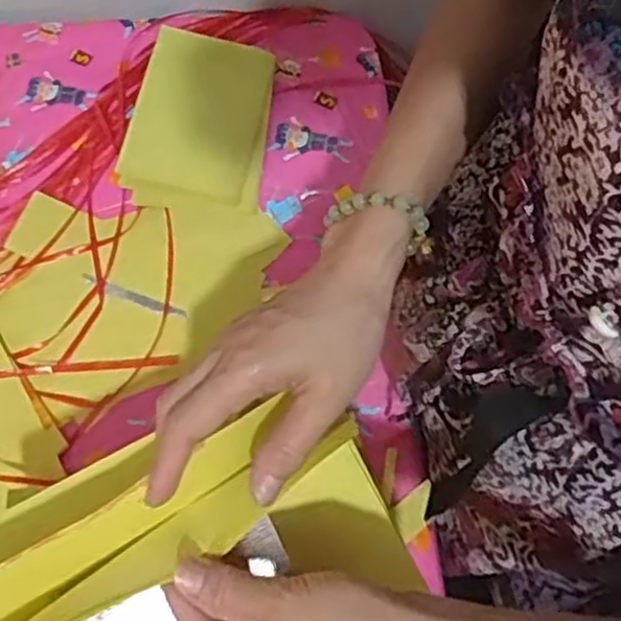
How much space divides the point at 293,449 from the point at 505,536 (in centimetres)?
19.4

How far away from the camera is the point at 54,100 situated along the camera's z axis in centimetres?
68.6

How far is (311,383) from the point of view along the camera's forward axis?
36.2 cm

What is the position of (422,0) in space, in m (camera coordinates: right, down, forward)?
(0.116, -0.320, 0.703)

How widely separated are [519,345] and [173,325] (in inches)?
12.60

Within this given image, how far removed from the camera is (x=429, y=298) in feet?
1.545

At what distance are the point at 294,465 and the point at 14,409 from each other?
1.064ft

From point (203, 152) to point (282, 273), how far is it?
0.131 m

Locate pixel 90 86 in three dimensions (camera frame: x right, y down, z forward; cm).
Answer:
(-22.4, -22.7, 68.9)

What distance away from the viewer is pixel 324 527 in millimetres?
424

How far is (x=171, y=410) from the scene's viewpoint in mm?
374

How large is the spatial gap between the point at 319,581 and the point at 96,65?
1.805 feet

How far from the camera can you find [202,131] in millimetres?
635

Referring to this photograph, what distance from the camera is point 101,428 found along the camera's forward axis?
0.604 m

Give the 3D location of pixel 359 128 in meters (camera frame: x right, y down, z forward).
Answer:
(0.046, -0.178, 0.680)

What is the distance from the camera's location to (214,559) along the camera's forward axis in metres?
0.372

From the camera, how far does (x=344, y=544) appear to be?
42.2cm
